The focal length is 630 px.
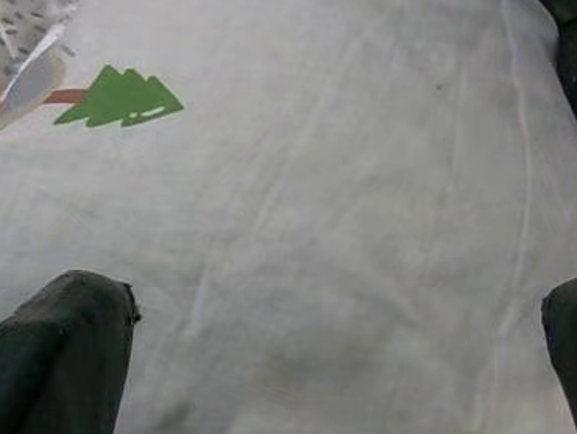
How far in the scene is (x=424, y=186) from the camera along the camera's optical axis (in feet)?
0.813

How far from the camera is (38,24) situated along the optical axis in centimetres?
51.0

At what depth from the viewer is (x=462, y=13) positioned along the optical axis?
331 mm

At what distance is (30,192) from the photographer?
23.4 cm

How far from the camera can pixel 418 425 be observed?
217mm

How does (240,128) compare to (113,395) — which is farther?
(240,128)

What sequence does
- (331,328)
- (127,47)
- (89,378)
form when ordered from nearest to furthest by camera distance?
(89,378), (331,328), (127,47)

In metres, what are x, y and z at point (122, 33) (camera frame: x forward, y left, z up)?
(0.292, 0.075, 0.082)

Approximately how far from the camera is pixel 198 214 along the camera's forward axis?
230mm

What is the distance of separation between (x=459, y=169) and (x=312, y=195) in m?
0.065

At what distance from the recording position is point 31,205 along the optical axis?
0.761 feet

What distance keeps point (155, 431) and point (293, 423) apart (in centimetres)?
5.1

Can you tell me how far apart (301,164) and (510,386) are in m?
0.111

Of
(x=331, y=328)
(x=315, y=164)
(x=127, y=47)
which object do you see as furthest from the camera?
(x=127, y=47)

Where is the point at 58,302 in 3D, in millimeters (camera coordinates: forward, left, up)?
(80, 29, -11)

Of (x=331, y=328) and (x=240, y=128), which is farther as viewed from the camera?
(x=240, y=128)

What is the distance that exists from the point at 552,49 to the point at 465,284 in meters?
0.219

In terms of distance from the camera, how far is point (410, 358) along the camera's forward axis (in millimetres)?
220

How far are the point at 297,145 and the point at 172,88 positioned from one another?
0.192 ft

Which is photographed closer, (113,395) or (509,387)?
(113,395)

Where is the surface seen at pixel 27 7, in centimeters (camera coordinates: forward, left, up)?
(51.7, 20.8, 16.6)

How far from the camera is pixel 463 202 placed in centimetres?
24.8

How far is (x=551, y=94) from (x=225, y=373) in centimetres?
22.4
